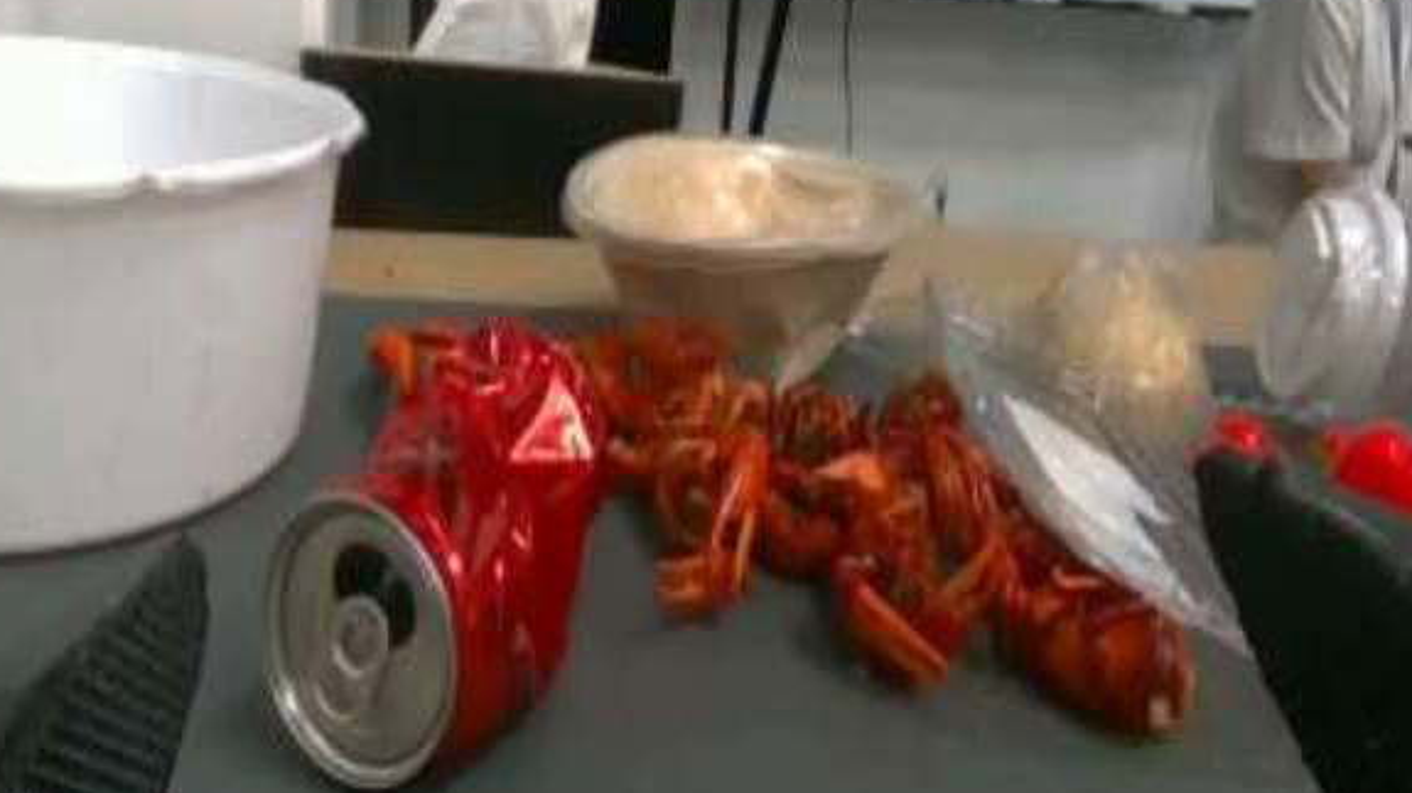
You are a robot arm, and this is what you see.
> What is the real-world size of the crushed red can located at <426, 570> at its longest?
about 125 mm
